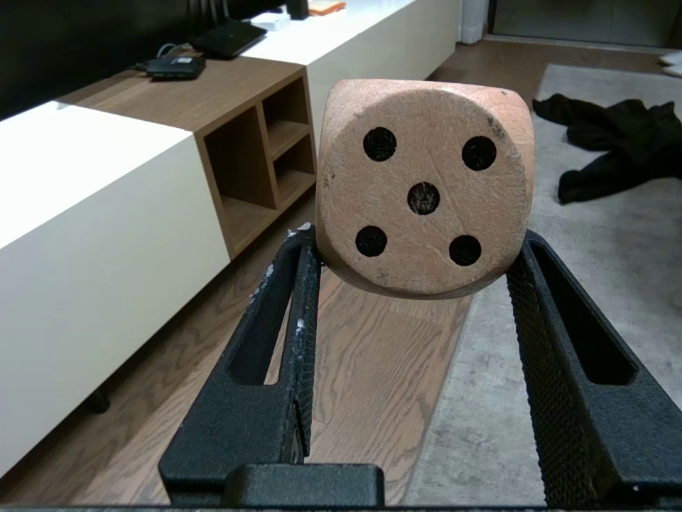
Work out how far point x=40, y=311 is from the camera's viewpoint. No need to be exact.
about 0.66 m
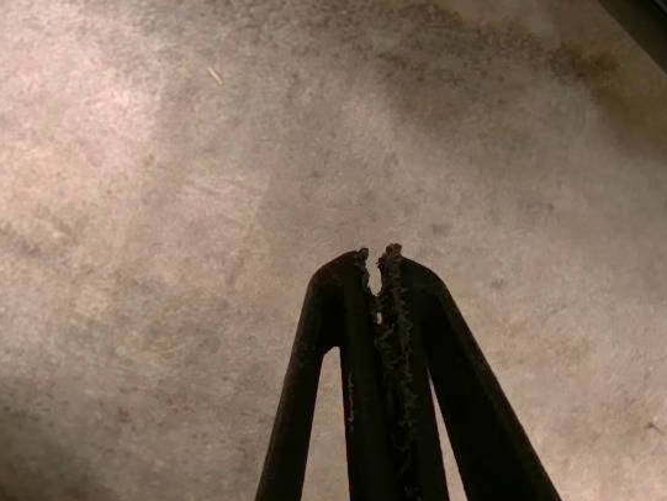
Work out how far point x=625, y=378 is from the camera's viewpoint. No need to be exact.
about 0.53 m
